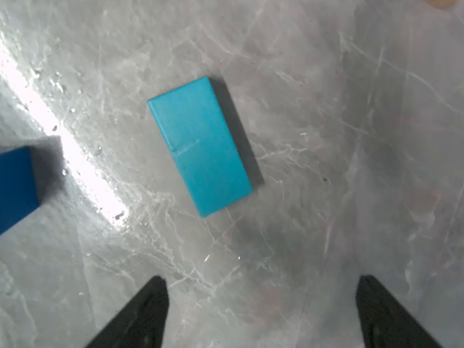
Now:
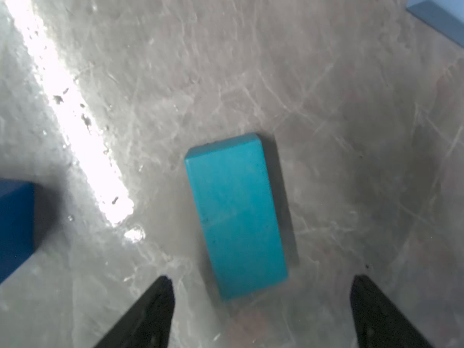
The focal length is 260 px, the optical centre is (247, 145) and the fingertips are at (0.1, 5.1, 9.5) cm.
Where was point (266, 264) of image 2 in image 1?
[232, 182]
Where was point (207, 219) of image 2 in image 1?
[175, 149]
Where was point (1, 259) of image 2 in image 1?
[13, 201]
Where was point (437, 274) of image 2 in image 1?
[387, 178]
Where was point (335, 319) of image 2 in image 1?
[305, 229]
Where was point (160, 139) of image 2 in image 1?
[127, 94]
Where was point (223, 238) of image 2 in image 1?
[191, 164]
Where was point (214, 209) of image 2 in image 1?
[179, 140]
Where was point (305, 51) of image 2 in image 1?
[236, 1]
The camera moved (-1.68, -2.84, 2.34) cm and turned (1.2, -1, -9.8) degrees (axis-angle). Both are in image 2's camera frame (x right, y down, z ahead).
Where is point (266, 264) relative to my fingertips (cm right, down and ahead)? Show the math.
Match in image 1: (232, 182)
Lens distortion: small
With the camera's turn undone = (232, 182) rotated by (-1.2, 1, 9.8) degrees = (230, 185)
Parallax in y = 185 − 264 = -79 px
Pixels from centre = 185 − 145 = 40 px
Depth = (focal length × move down − pixels from centre × move ahead) ÷ parallax = (260 × (-2.84) − 40 × 2.34) ÷ (-79) = (-738.4 − 93.6) ÷ (-79) = -832 ÷ (-79) = 10.5 cm
Right of the camera ≈ 0.7 cm
Down from the camera ≈ 4.5 cm
From the fingertips = (right, down, depth) − fingertips = (0.7, 4.5, 10.5) − (0.1, 5.1, 9.5) = (0.6, -0.6, 1.0) cm
If I closed now, would that point be between the fingertips? maybe
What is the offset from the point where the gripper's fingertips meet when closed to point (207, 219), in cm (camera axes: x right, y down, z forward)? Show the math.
Match in image 1: (175, 149)
Lens distortion: small
With the camera's turn undone = (175, 149) rotated by (-1.2, 1, 9.8) degrees = (180, 143)
Parallax in y = 143 − 219 = -76 px
Pixels from centre = 143 − 145 = -2 px
Depth = (focal length × move down − pixels from centre × move ahead) ÷ parallax = (260 × (-2.84) − (-2) × 2.34) ÷ (-76) = (-738.4 − (-4.68)) ÷ (-76) = -733.72 ÷ (-76) = 9.7 cm
Right of the camera = (x − centre x) × depth ÷ focal length = (207 − 247) × 9.7 ÷ 260 = -1.5 cm
Down from the camera = (y − centre y) × depth ÷ focal length = (219 − 145) × 9.7 ÷ 260 = 2.8 cm
From the fingertips = (right, down, depth) − fingertips = (-1.5, 2.8, 9.7) − (0.1, 5.1, 9.5) = (-1.6, -2.3, 0.2) cm
If I closed now, would that point be between the fingertips? no
